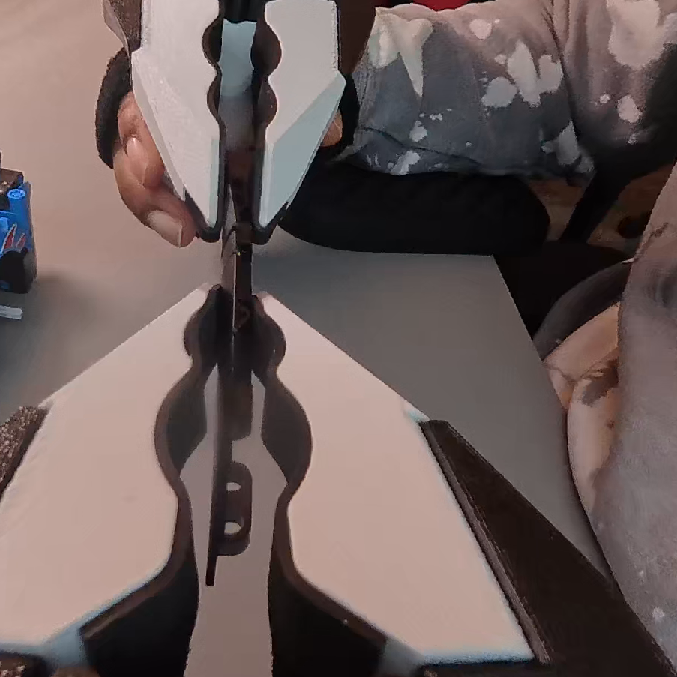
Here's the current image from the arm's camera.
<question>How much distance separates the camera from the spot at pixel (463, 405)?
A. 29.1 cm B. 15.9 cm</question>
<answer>A. 29.1 cm</answer>
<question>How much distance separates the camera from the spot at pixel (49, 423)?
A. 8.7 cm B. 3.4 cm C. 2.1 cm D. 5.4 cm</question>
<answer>A. 8.7 cm</answer>
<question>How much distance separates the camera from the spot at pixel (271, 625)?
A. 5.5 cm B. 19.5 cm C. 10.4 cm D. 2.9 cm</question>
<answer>B. 19.5 cm</answer>
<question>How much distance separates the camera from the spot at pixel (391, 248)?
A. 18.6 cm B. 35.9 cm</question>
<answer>B. 35.9 cm</answer>
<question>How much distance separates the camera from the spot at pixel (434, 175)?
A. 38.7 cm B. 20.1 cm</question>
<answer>A. 38.7 cm</answer>
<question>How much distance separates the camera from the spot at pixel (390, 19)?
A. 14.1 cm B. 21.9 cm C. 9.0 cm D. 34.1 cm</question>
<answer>D. 34.1 cm</answer>
